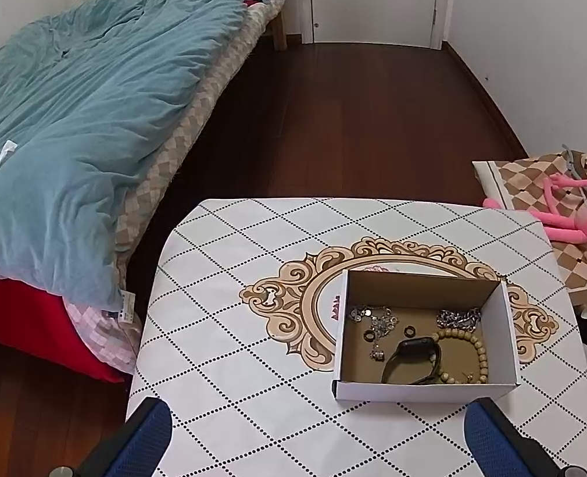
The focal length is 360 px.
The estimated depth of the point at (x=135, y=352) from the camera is 53.4 centimeters.
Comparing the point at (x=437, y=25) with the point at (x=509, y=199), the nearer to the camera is the point at (x=509, y=199).
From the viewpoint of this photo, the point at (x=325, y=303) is 41.5 centimeters away.
